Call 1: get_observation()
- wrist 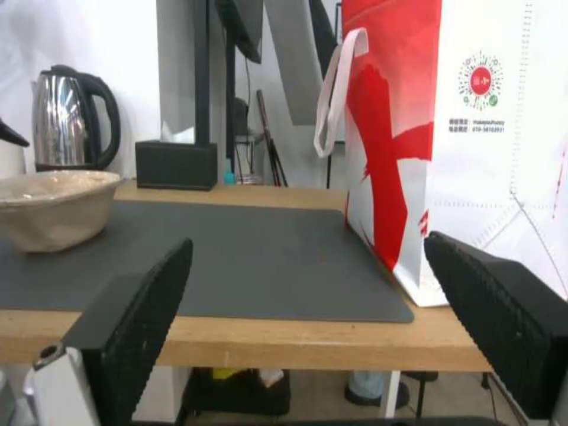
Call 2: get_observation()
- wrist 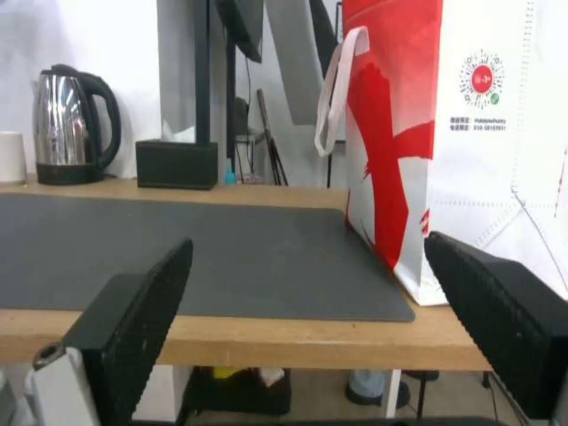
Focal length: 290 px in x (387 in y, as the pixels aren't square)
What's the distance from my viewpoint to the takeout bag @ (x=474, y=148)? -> approx. 0.300 m
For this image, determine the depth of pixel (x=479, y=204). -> approx. 0.309 m
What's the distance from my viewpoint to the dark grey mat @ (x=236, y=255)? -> approx. 0.433 m
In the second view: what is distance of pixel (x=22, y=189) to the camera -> approx. 0.703 m
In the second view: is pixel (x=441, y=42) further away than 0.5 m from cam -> no
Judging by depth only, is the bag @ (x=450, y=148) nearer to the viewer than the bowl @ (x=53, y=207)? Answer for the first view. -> yes
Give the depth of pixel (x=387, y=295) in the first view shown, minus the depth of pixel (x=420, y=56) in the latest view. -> 0.048 m
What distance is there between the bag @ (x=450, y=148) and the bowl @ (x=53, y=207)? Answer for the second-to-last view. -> approx. 0.466 m
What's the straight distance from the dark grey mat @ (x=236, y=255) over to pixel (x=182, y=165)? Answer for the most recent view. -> approx. 0.442 m
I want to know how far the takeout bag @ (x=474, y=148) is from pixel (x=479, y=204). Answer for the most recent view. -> approx. 0.046 m
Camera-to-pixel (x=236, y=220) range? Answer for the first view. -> approx. 0.589 m
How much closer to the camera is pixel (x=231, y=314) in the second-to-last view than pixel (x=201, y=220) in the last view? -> 0.272 m
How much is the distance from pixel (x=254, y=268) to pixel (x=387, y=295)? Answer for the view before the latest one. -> approx. 0.174 m
